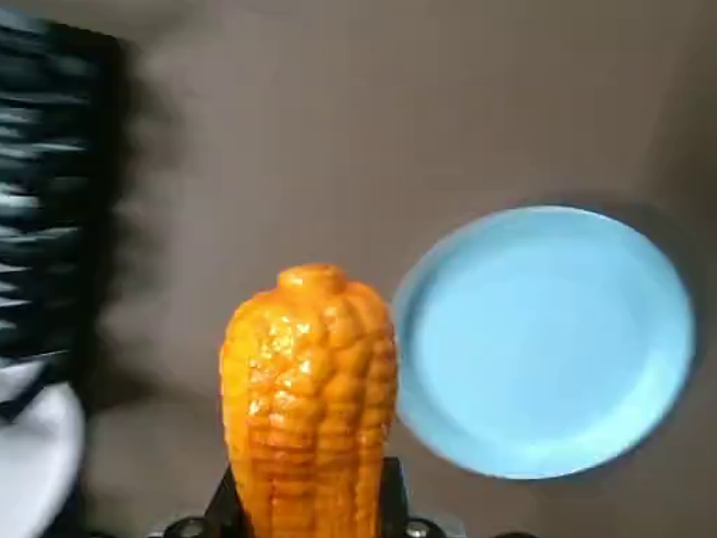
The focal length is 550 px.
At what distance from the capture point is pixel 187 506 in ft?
1.351

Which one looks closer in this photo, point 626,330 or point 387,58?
point 387,58

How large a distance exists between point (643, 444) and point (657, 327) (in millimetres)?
90

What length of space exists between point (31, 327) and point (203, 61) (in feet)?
0.638

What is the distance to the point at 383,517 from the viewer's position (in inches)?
4.55

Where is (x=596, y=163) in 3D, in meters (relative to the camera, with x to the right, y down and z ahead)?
(0.141, -0.062, 0.325)

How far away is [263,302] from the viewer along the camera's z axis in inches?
4.54

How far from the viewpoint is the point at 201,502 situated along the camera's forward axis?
41.0 centimetres

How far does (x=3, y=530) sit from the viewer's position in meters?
0.298

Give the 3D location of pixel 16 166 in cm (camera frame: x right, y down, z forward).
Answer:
(-19.5, -5.8, 30.7)

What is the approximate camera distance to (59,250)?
32.5 cm

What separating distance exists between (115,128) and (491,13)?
9.07 inches

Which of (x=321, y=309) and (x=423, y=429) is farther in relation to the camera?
(x=423, y=429)

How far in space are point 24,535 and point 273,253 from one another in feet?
0.703

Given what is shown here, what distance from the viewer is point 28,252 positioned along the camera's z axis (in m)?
0.320

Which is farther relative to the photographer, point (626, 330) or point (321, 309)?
point (626, 330)

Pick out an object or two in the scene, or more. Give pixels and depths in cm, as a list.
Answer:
- bare blue plate (544,337): 35.4 cm

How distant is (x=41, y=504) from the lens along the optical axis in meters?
0.308
